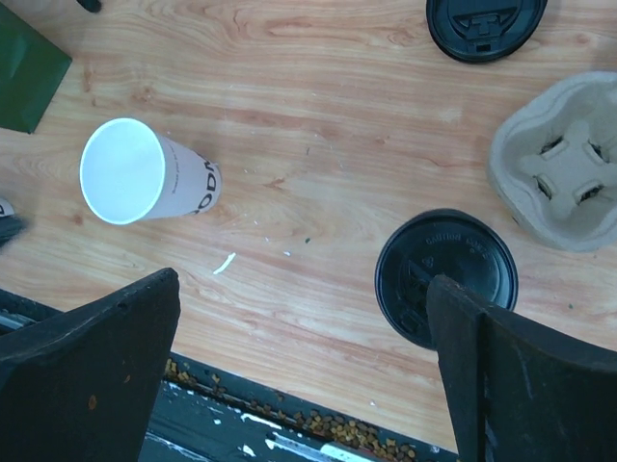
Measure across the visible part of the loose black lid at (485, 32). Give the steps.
Real size ≈ 8.1 cm
Endpoints: (430, 32), (532, 32)
Size in pixels = 532 - 430 = 102 px
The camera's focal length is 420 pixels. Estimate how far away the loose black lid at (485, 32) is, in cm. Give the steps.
Depth = focal length * real size / size in pixels = 420 * 8.1 / 102 = 33.4 cm
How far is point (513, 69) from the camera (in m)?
0.354
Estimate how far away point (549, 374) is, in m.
0.069
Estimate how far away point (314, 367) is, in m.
0.405
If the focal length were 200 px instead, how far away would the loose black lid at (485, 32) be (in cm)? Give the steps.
Depth = focal length * real size / size in pixels = 200 * 8.1 / 102 = 15.9 cm
